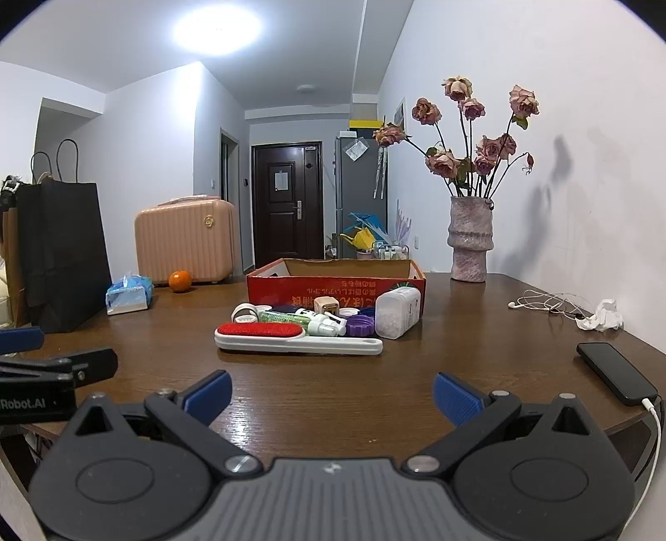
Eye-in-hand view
1. If I'm looking through this camera, how far away is point 180,85? Use feet.
7.8
2. How far is point 296,204 from me, looking through this camera? Use feet.
16.1
3. hey which is further back, point 513,209 or point 318,97
point 318,97
4. Determine the distance from point 513,209 to point 247,214. Use feet.
14.6
5. Please tell me the depth of point 378,42 as seen from the camera. Use feet.
6.7
6. Checking: how far is point 247,214 from my camera right now? Use feet.
15.4
